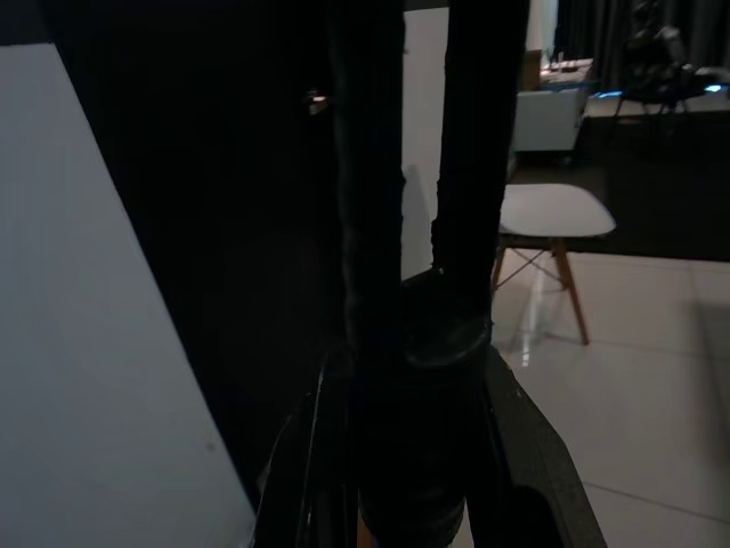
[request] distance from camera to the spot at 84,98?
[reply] Close to 62.7 centimetres.
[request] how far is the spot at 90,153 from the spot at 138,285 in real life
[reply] Around 19.4 centimetres, point to point.
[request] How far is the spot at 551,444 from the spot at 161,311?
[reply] Somewhere around 74.0 centimetres.
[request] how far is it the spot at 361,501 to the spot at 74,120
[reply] approx 68.3 centimetres
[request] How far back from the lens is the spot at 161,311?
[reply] The depth is 72.3 centimetres.
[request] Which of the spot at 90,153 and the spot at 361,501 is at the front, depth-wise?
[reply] It's the spot at 361,501.
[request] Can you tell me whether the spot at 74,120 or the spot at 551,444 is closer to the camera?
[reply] The spot at 551,444 is closer.
